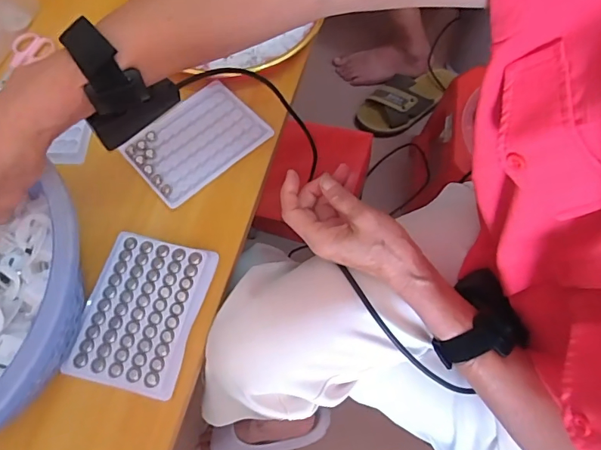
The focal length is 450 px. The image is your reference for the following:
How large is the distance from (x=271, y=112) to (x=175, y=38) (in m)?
0.197

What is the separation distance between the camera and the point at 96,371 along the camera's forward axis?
0.358 metres

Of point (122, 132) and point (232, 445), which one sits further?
point (232, 445)

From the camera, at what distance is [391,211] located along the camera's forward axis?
837 millimetres

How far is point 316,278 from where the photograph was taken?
383mm

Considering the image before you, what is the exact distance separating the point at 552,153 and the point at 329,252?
173 mm

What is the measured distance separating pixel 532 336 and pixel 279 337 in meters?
0.211

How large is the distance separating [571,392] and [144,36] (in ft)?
1.099

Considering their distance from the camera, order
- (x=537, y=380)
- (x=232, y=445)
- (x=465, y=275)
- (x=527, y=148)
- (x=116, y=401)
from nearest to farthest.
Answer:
(x=527, y=148), (x=537, y=380), (x=116, y=401), (x=465, y=275), (x=232, y=445)

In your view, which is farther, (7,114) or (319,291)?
(319,291)

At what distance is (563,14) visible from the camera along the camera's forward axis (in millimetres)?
220

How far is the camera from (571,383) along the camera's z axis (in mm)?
267

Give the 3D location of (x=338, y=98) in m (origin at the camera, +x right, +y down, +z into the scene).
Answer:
(0.094, -0.315, 1.114)

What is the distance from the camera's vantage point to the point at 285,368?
1.161 ft

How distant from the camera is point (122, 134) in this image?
0.343 m

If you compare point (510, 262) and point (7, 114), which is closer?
point (7, 114)

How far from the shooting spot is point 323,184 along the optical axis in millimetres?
388

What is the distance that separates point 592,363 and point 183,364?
0.936ft

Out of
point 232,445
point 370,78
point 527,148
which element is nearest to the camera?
point 527,148

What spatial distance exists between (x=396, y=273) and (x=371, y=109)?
75.2cm

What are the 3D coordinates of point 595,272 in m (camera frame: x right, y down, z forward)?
(0.180, 0.029, 0.274)

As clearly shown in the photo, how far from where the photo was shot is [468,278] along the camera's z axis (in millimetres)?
404

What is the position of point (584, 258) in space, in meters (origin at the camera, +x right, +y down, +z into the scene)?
(0.179, 0.021, 0.282)
